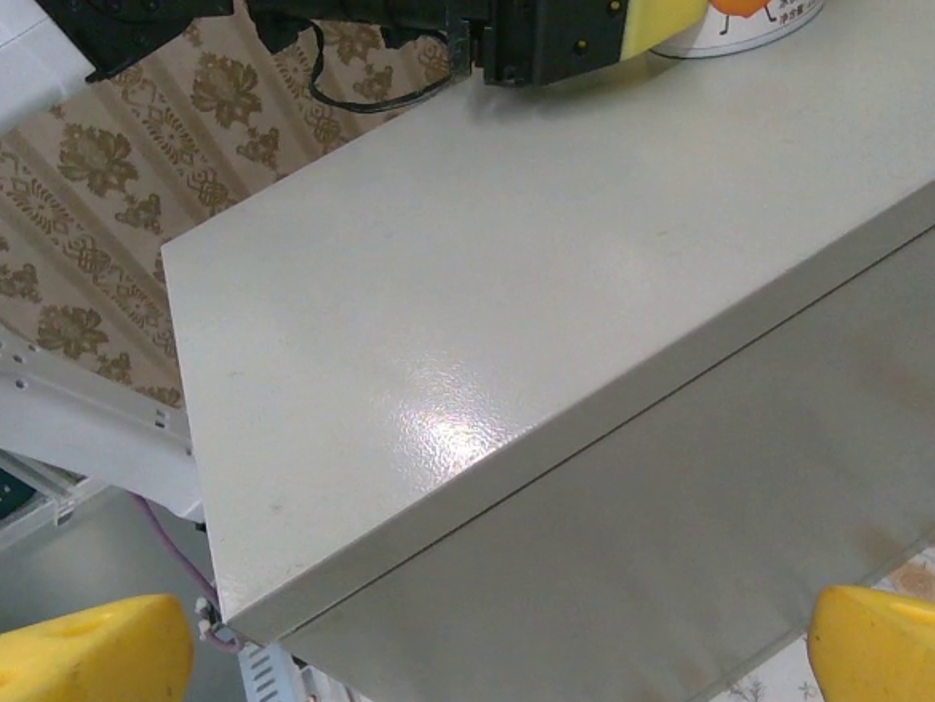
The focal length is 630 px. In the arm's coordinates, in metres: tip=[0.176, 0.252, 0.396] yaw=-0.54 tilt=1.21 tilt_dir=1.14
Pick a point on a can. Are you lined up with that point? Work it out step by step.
Can: pixel (734, 24)
Where the gripper would land if lowered vertically: (551, 689)
Gap right in the image ≈ 0.096 m
Gap up in the image ≈ 0.228 m
Image right, in the arm's axes = (cos(yaw), sin(yaw)) = (cos(-0.54), sin(-0.54)) = (0.858, -0.514)
Image up, in the arm's axes = (-sin(yaw), cos(yaw)) = (0.514, 0.858)
Move = gap right × image right + gap up × image up = 0.096 × (0.858, -0.514) + 0.228 × (0.514, 0.858) = (0.200, 0.146) m
Goal = tip + move = (0.176, 0.252) + (0.200, 0.146) = (0.376, 0.398) m
Distance to move = √(0.200² + 0.146²) = 0.248 m
Lined up (within 0.02 m)? 0.248 ≥ 0.02, so no
